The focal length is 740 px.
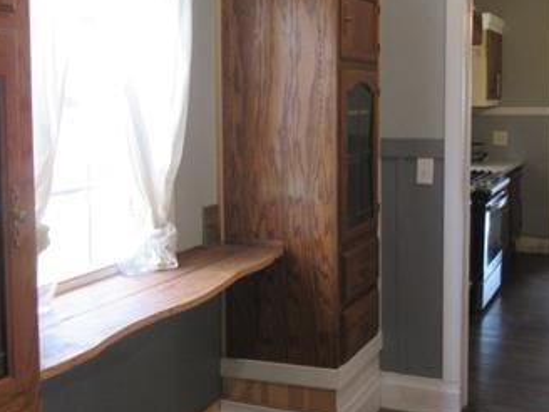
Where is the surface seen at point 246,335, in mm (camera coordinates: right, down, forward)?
(-116, 568, 3338)

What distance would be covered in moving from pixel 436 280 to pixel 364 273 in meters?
0.38

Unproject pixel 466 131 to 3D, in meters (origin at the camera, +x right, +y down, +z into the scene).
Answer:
(0.91, -0.35, 3.45)

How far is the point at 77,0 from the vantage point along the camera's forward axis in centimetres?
243

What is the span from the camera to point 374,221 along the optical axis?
3543mm

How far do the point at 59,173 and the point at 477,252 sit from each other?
3177mm

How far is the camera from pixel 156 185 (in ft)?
9.31

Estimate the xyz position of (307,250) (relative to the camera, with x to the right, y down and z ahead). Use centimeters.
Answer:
(14, 19, 318)

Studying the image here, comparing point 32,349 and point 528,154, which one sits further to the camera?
point 528,154

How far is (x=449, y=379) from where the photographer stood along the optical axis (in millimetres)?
3589

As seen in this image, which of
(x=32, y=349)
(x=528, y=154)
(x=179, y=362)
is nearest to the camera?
(x=32, y=349)

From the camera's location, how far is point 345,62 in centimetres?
310

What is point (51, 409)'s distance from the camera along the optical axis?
8.08 feet

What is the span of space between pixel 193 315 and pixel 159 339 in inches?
9.6

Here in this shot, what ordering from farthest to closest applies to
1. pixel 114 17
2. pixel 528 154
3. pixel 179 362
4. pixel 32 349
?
pixel 528 154
pixel 179 362
pixel 114 17
pixel 32 349

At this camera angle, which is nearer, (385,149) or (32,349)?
(32,349)

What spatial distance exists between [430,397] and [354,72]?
1.63 metres

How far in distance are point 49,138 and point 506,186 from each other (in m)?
4.16

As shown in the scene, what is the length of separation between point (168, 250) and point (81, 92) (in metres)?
0.70

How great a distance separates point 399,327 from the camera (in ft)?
12.0

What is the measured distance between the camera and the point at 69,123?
2507mm

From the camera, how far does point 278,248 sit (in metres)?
3.21
